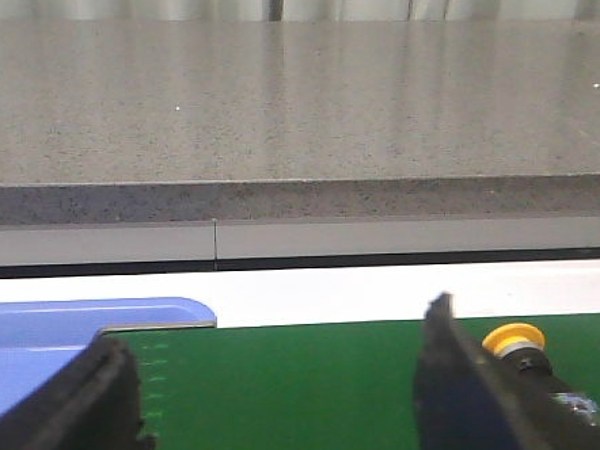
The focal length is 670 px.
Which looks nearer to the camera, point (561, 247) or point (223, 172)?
point (223, 172)

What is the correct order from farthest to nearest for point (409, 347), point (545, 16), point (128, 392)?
point (545, 16) > point (409, 347) > point (128, 392)

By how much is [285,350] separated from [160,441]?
99 millimetres

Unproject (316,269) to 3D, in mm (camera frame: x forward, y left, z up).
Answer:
(627, -16, -41)

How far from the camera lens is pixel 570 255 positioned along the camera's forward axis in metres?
0.66

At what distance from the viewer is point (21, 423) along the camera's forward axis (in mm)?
79

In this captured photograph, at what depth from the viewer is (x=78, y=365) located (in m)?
0.10

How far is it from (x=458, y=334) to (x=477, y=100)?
71.3 centimetres

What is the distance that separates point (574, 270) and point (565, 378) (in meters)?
0.27

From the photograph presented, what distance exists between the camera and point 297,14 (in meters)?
1.12

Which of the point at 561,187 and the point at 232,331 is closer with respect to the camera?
the point at 232,331

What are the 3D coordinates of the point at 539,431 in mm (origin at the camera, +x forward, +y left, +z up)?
(78, -27, -24)

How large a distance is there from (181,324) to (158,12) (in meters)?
0.79

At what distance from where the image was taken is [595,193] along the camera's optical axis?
0.62 m

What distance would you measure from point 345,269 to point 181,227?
6.21 inches

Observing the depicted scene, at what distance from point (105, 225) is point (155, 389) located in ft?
0.76

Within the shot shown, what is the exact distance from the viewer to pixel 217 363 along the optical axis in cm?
40.9

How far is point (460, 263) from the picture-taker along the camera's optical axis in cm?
64.7

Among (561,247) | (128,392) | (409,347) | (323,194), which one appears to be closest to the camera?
(128,392)

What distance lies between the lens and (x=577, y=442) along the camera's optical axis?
0.08 m

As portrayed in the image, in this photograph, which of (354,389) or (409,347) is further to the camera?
(409,347)

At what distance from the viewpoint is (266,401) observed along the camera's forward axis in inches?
15.14

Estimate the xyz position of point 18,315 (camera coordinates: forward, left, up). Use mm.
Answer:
(499, 212, -68)
